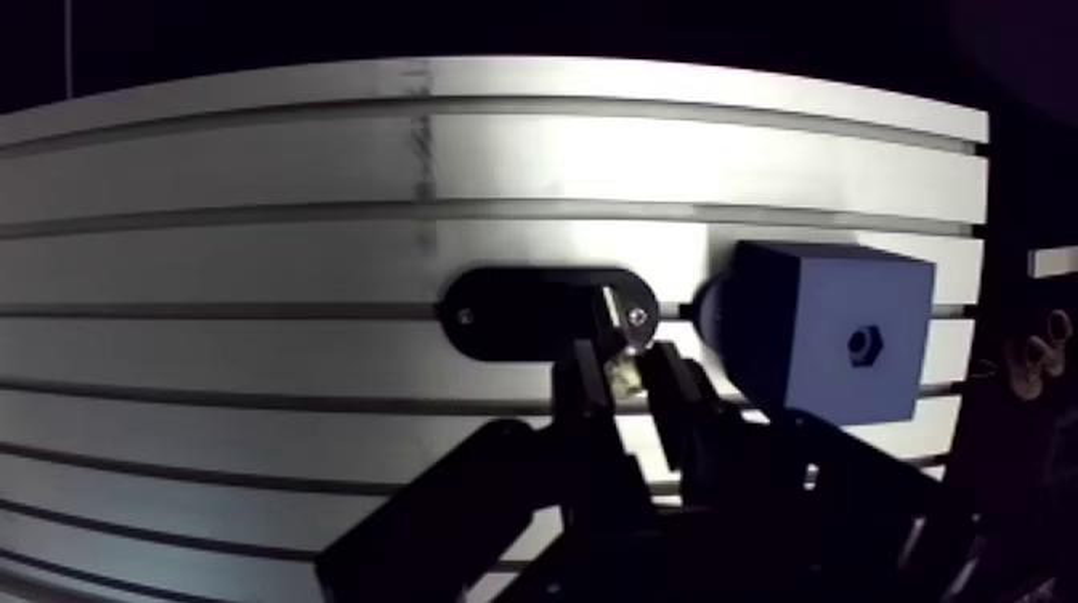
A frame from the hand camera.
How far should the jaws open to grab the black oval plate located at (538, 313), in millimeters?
45mm
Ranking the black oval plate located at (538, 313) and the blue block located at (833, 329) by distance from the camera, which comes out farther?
The black oval plate
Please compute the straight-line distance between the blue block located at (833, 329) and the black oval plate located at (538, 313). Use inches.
5.3in
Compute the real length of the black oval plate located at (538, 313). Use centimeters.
10.6cm
